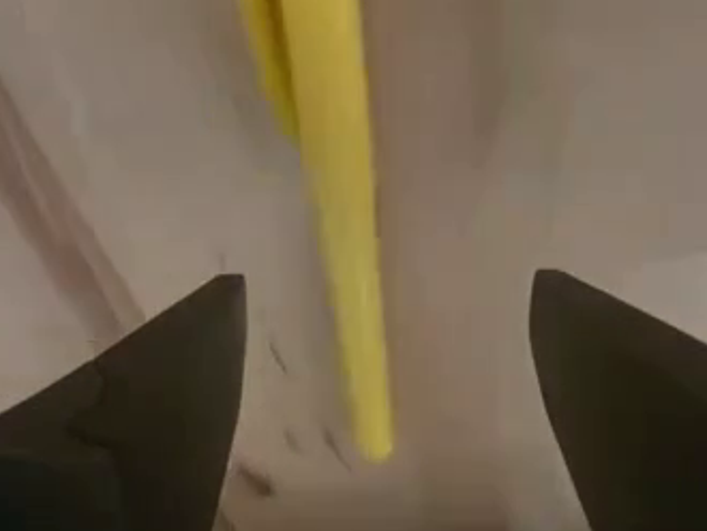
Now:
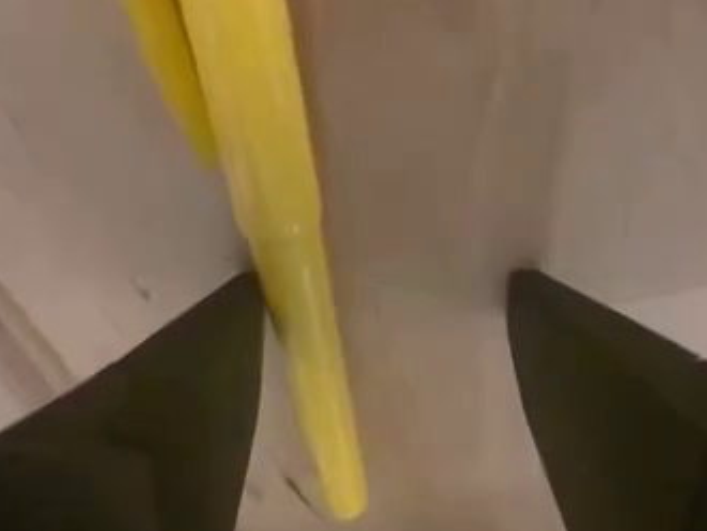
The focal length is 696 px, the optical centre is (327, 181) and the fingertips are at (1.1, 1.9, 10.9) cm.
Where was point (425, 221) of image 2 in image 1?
[457, 210]
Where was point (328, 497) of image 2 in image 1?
[361, 441]
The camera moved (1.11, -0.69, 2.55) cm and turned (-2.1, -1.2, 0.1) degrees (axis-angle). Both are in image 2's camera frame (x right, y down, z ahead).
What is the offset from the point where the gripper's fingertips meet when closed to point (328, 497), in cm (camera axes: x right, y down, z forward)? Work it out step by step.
In image 1: (361, 441)
Lens distortion: small
Corrected for the turn = (361, 441) rotated by (2.1, 1.2, -0.1) degrees = (376, 413)
Shift in y = 413 − 497 = -84 px
Pixels from centre = 413 − 181 = 232 px
Depth = (focal length × move down − pixels from centre × move ahead) ÷ shift = (696 × (-0.69) − 232 × 2.55) ÷ (-84) = (-480.24 − 591.6) ÷ (-84) = -1071.84 ÷ (-84) = 12.8 cm
Right of the camera = (x − centre x) × depth ÷ focal length = (328 − 327) × 12.8 ÷ 696 = 0.0 cm
Down from the camera = (y − centre y) × depth ÷ focal length = (497 − 181) × 12.8 ÷ 696 = 5.8 cm
Offset = (right, down, depth) − fingertips = (0.0, 5.8, 12.8) − (1.1, 1.9, 10.9) = (-1.1, 3.9, 1.9) cm
Would closing now pinch that exact spot? no
